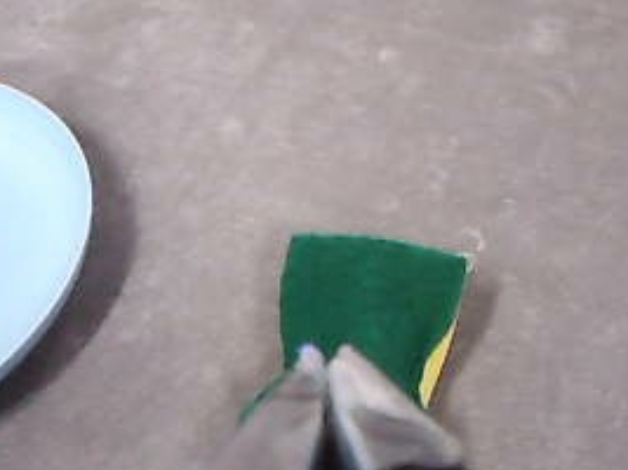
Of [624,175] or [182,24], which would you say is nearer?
[624,175]

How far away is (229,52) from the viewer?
1.703 ft

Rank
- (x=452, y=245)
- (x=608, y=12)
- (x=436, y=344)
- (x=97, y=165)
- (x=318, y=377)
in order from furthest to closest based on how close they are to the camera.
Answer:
(x=608, y=12)
(x=97, y=165)
(x=452, y=245)
(x=436, y=344)
(x=318, y=377)

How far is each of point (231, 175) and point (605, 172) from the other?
0.16 m

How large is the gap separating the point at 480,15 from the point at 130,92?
176 millimetres

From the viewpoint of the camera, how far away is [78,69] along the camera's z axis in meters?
0.52

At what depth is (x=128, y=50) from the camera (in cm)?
52.7

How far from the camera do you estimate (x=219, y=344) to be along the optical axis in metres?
0.41

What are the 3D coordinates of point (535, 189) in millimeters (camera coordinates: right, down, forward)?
(93, -19, 444)

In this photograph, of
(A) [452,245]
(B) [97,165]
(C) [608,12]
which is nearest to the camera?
(A) [452,245]

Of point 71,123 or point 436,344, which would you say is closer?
point 436,344

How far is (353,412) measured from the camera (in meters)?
0.11

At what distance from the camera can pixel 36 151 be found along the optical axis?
465 mm

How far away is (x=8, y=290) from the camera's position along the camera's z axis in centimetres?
42.7

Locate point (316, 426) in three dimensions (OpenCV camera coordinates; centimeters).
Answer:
(0.0, 2.0, 11.1)

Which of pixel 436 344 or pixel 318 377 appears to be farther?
pixel 436 344

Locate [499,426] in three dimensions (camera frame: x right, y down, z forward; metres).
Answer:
(0.065, 0.067, 0.376)

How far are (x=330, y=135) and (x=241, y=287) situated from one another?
0.09 meters

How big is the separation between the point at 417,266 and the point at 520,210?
0.264 feet

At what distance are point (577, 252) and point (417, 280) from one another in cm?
8.2

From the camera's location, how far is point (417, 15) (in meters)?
0.53

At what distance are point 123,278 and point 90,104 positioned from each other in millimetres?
109

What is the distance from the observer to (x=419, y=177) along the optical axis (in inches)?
17.93
